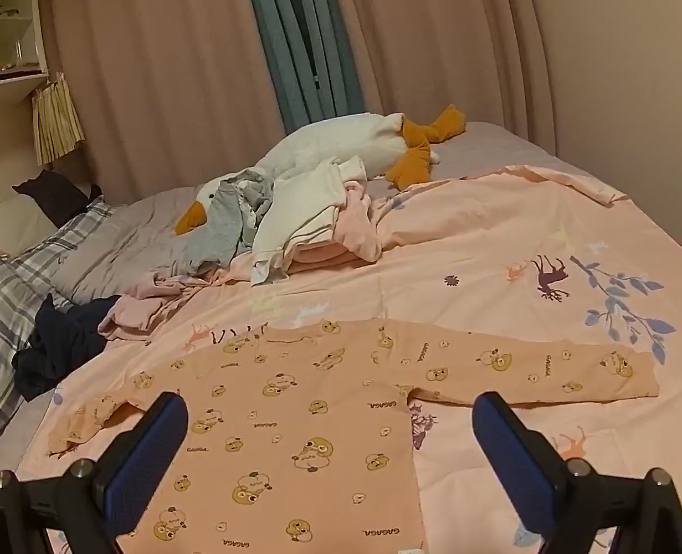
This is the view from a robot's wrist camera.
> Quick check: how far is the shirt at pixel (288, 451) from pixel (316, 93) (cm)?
136.8 centimeters
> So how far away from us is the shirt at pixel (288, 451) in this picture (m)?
0.360 meters
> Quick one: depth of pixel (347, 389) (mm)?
428 millimeters
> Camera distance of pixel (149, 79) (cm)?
120.8 centimeters
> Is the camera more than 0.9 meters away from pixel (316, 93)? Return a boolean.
True
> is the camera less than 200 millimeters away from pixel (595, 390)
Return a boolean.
False
